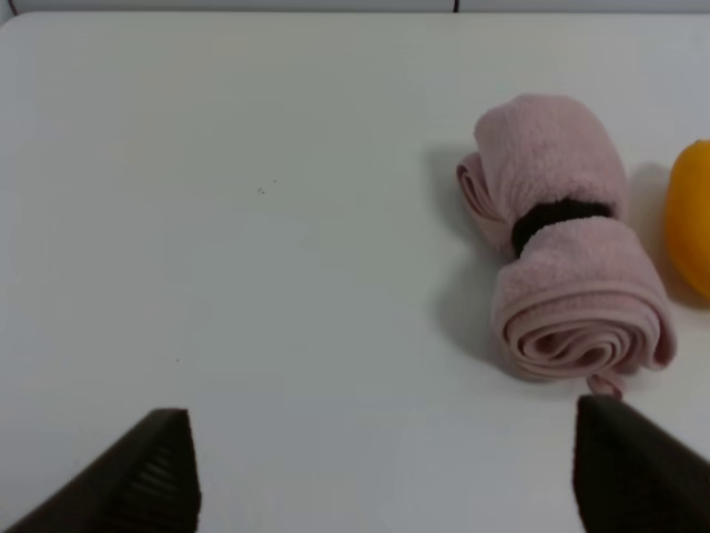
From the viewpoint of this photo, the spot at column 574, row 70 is 56.2 centimeters away.
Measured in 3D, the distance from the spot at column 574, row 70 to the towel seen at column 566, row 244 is 24.1 centimeters.
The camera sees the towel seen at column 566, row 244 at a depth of 38.3 centimeters.
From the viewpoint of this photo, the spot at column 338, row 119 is 53.1 centimeters away.
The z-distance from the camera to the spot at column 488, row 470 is 36.9 centimeters.
